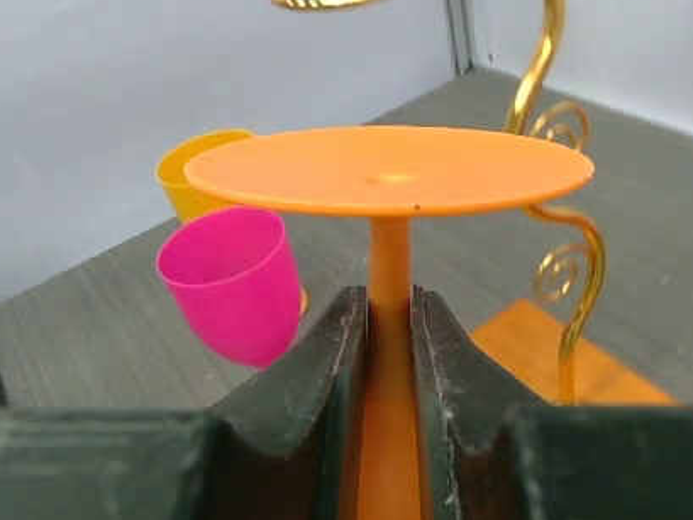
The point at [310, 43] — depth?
33.8 inches.

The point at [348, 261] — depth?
25.9 inches.

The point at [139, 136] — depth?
31.5 inches.

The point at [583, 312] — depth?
15.3 inches.

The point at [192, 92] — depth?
31.8 inches.

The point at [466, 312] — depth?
22.2 inches.

